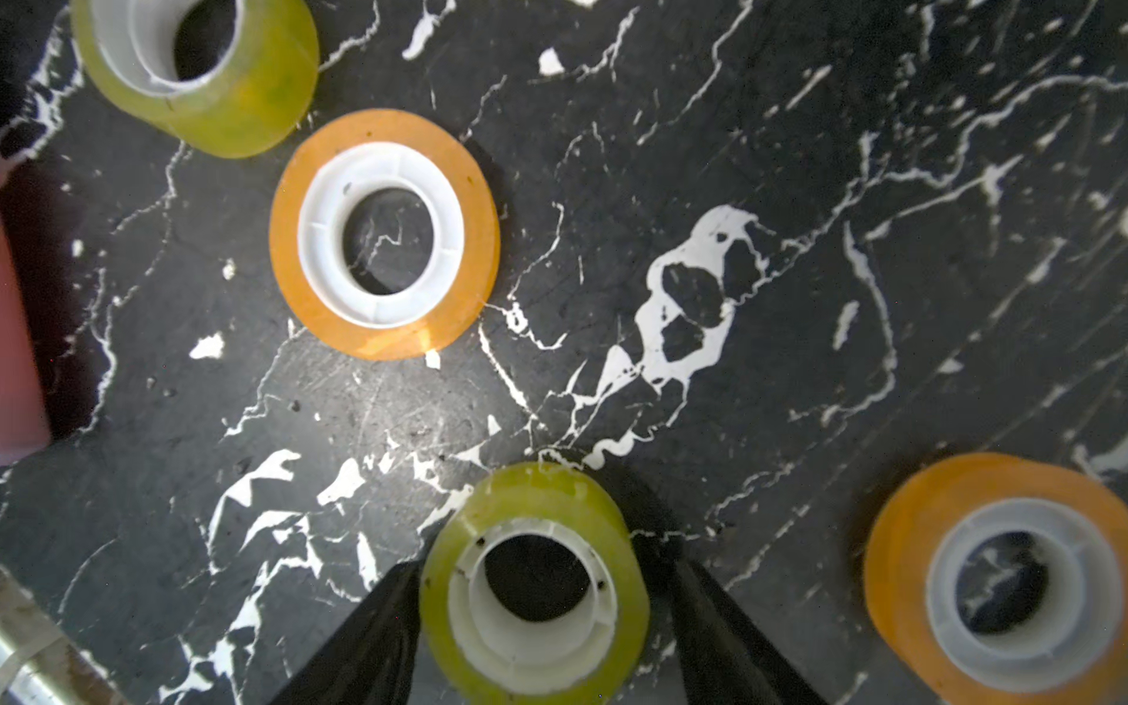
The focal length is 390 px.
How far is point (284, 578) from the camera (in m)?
0.104
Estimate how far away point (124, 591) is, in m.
0.108
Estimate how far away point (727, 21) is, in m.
0.093
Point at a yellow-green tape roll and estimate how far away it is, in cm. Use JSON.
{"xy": [507, 659], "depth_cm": 8.7}
